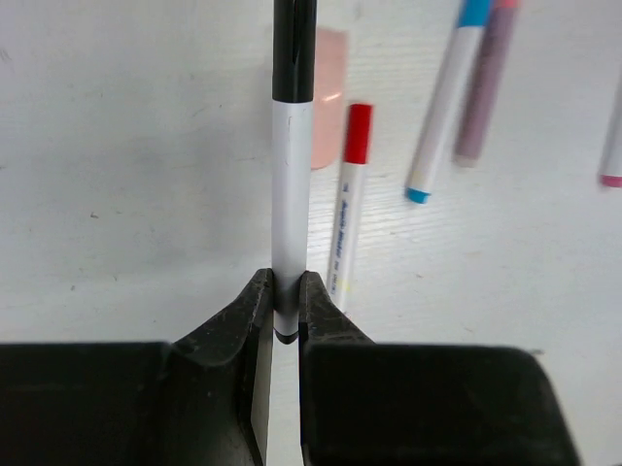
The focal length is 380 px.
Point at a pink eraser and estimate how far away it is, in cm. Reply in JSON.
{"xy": [331, 43], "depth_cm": 16.3}
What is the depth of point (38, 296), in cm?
20.7
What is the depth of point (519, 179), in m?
0.228
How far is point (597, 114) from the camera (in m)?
0.223
